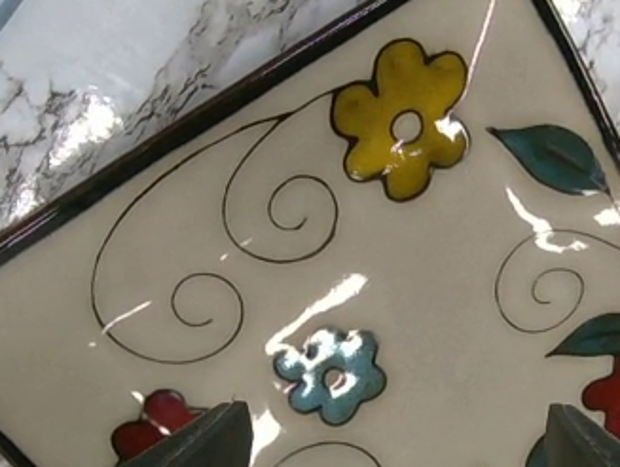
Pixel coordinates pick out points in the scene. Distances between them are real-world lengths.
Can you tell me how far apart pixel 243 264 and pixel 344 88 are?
62 millimetres

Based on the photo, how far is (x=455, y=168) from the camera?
244 mm

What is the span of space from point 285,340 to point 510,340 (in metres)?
0.08

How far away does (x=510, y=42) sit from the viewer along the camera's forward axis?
0.23 meters

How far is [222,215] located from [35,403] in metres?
0.08

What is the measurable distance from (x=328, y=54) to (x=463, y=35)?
43 millimetres

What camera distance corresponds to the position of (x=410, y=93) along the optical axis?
0.23 meters

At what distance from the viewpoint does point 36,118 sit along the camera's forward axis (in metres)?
0.23

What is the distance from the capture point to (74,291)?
0.23m

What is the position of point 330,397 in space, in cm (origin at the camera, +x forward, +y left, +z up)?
(25.1, -0.7, -5.6)

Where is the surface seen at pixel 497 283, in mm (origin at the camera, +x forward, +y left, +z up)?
(254, -65, -17)

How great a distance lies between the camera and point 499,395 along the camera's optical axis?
0.859 feet

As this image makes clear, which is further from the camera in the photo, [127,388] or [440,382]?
[440,382]

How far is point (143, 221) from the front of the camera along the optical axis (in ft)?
0.73

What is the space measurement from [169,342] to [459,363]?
0.323 feet

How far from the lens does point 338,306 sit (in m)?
0.25

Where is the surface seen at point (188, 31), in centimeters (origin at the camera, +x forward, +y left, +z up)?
(23.6, 3.5, 5.9)

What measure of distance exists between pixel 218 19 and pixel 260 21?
0.01m

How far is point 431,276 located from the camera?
0.25 metres

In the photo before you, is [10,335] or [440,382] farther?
[440,382]

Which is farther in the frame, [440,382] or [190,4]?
[440,382]
